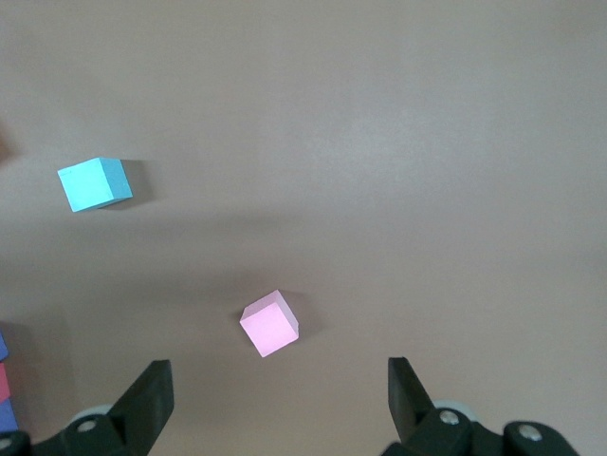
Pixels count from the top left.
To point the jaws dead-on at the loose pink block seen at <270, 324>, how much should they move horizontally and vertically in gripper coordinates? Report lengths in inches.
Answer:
1.3in left and 4.3in down.
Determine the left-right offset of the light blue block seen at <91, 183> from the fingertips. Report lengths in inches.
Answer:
10.7in left.
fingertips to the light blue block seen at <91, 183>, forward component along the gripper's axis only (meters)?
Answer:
0.338m.
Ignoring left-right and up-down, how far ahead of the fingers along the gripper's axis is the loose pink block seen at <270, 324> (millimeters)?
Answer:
330mm.
